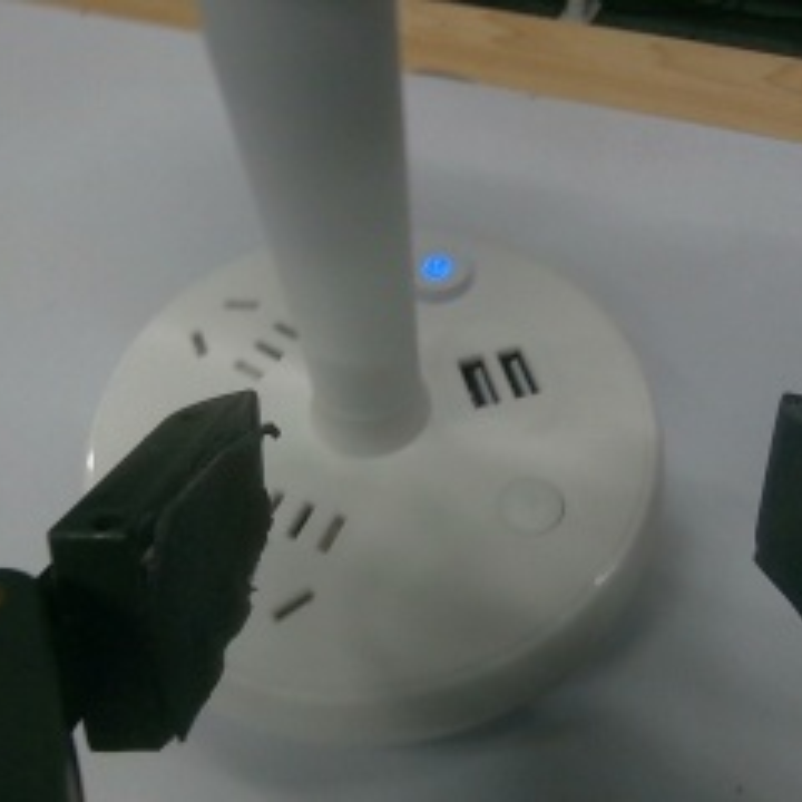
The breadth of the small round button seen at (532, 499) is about 1 cm.
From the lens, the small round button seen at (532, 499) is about 13 cm away.
